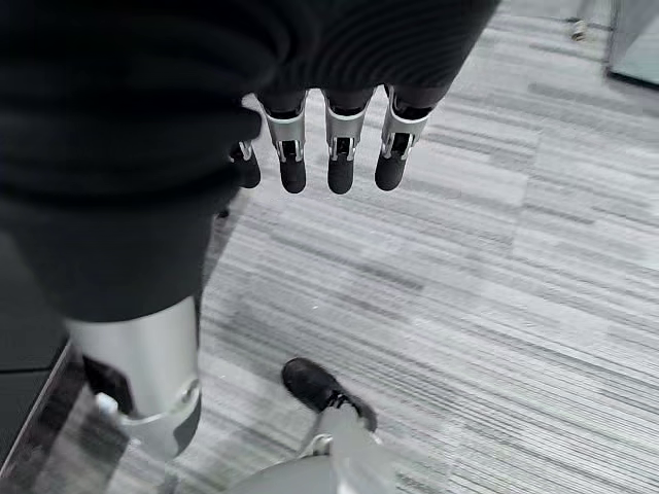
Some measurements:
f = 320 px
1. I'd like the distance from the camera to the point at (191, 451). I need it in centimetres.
58.8 cm
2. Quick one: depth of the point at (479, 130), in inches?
27.8 in
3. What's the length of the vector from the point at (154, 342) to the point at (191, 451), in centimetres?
64.4 cm
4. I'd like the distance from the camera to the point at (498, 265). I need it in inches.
24.5 in
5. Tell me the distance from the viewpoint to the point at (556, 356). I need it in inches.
22.4 in
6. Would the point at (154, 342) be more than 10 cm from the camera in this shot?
no
